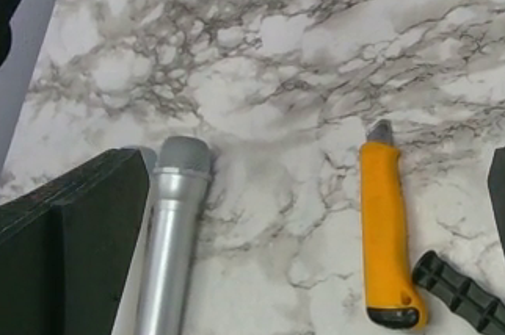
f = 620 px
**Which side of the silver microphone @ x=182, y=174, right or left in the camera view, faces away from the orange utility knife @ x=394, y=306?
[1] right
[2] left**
[2] left

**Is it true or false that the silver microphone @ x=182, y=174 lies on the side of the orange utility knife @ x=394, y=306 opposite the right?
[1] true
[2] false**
[1] true

